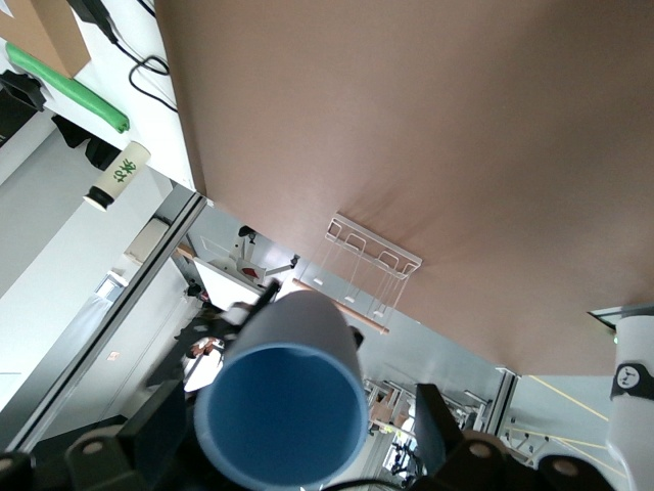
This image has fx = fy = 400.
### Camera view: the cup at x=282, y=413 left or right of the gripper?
Left

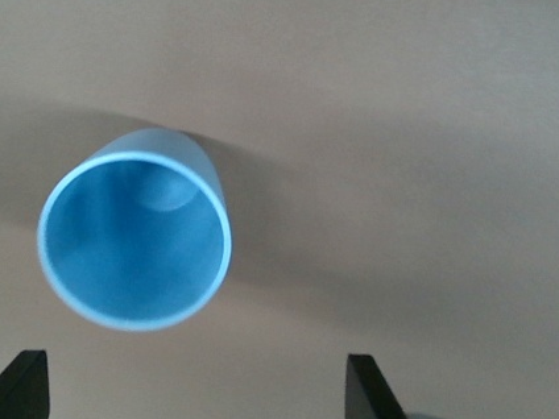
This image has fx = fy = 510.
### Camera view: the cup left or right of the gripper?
Left

